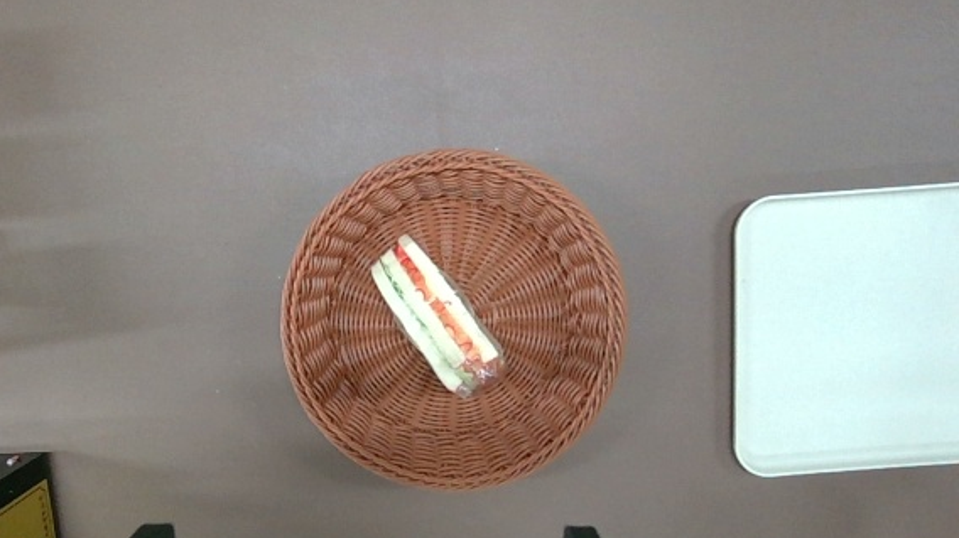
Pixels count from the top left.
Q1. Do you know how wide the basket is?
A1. 29.0 cm.

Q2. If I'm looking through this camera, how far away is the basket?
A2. 58.7 cm.

